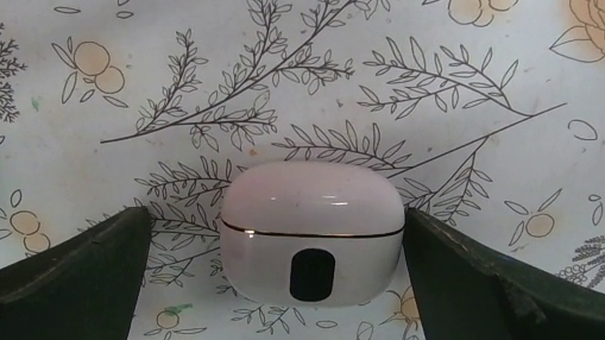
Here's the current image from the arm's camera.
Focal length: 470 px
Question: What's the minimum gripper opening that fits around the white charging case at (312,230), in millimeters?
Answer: About 51 millimeters across.

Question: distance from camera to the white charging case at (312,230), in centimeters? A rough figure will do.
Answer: Roughly 13 centimeters.

